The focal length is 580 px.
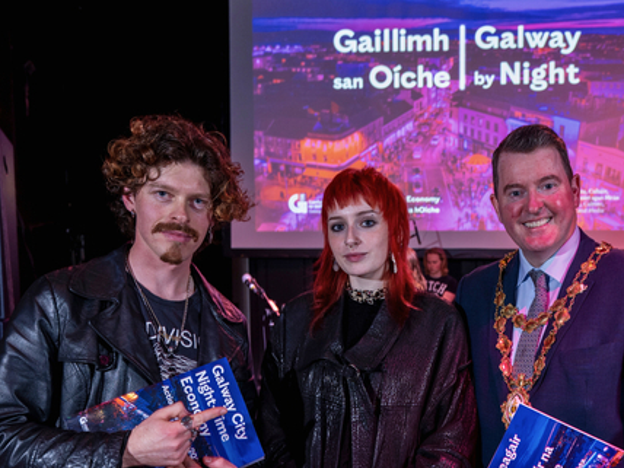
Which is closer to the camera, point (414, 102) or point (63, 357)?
point (63, 357)

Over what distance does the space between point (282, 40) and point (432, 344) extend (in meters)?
4.07

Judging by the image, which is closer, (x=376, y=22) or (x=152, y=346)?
(x=152, y=346)

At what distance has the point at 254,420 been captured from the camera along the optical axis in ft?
5.54

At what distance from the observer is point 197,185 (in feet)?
5.68

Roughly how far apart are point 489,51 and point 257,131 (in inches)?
80.9

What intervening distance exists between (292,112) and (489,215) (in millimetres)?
1890

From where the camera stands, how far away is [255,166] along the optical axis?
5.13 m

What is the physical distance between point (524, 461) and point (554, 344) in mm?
317

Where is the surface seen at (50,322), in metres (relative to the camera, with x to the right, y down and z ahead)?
(-0.64, 0.22, 1.51)

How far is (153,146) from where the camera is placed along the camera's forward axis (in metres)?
1.72

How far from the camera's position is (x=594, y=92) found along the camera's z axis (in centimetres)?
465

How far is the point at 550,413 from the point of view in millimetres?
1400

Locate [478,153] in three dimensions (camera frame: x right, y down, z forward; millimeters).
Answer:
(1408, -674, 4840)

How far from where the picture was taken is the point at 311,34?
503 cm

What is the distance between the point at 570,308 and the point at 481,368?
0.30m

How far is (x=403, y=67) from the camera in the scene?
4.90 meters

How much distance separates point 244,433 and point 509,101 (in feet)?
13.6

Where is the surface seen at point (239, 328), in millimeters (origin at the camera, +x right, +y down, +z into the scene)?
(-210, 281, 1734)

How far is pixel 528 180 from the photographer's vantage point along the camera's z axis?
1555mm

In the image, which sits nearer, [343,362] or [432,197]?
[343,362]
